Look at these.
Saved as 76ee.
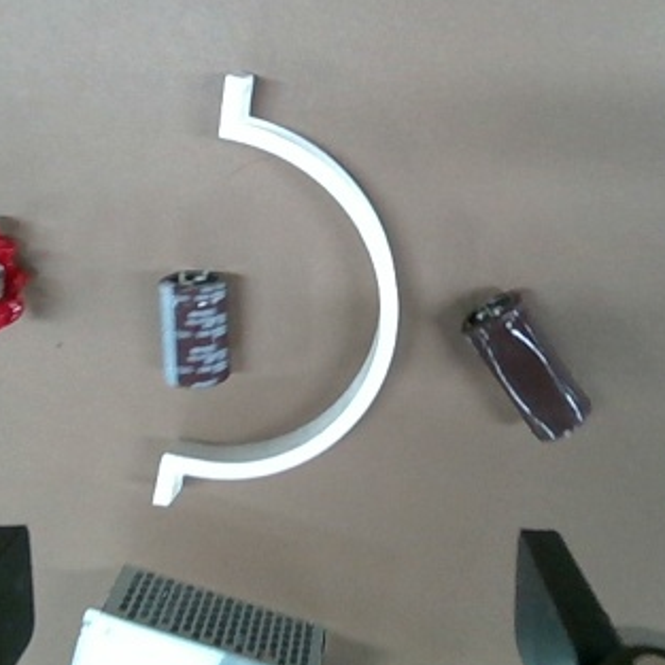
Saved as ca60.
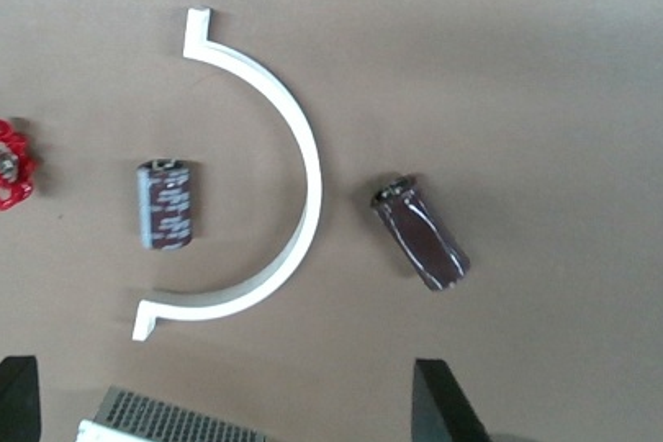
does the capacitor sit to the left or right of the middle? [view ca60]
Left
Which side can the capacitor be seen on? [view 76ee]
Left
